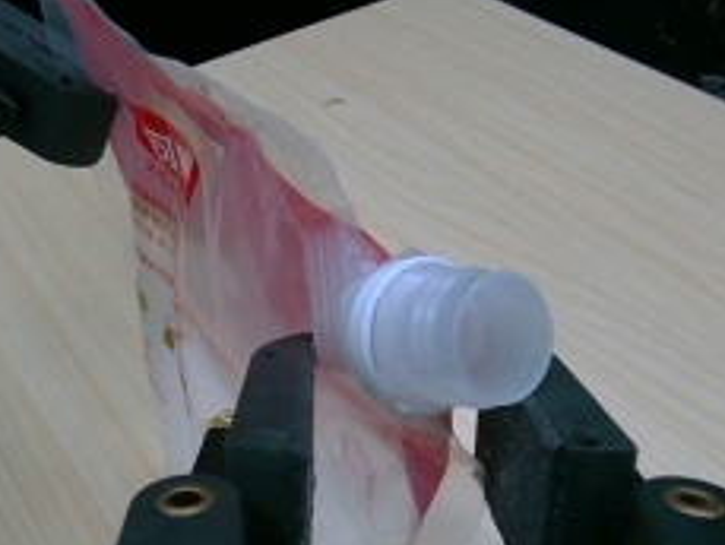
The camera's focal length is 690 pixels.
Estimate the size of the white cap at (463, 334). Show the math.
Actual span ≈ 2.6 cm
Endpoints: (343, 334), (552, 334)
Span in pixels = 552 - 343 = 209 px
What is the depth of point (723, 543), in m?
0.062
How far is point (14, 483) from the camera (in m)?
0.293
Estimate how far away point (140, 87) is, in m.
0.153
